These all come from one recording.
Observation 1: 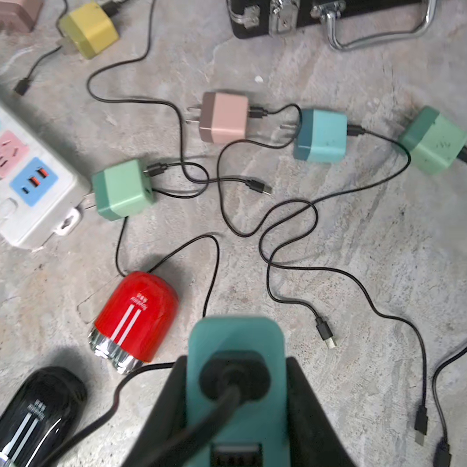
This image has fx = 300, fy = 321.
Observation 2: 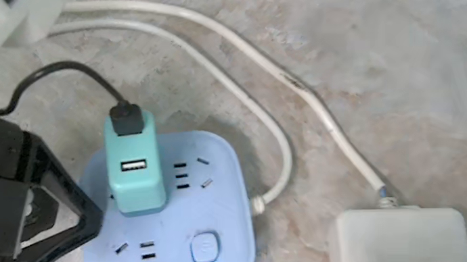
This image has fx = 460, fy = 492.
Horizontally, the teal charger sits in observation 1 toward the right.
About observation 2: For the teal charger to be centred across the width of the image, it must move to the right.
